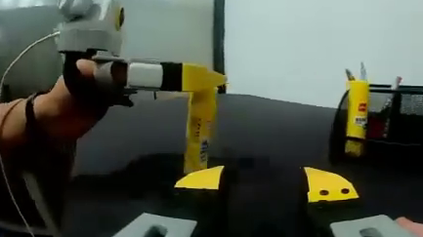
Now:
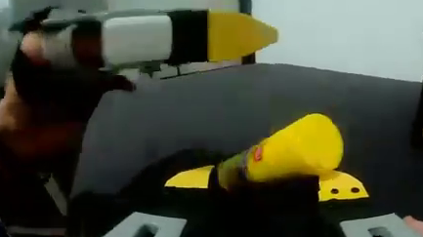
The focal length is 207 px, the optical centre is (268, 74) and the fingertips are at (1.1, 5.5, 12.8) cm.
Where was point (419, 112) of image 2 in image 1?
[334, 133]
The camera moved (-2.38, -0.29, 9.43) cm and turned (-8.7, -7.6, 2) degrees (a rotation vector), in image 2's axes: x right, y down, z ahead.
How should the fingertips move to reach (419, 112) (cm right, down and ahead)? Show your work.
Same point in image 1: (334, 133)
Lens distortion: too large to triangulate
Depth: about 19.1 cm
Right of the camera: about 17.6 cm
Down from the camera: about 4.4 cm
From the fingertips = (right, down, depth) - fingertips = (17.6, 4.4, 19.1) - (1.1, 5.5, 12.8) = (16.5, -1.1, 6.3) cm
Between the fingers? no
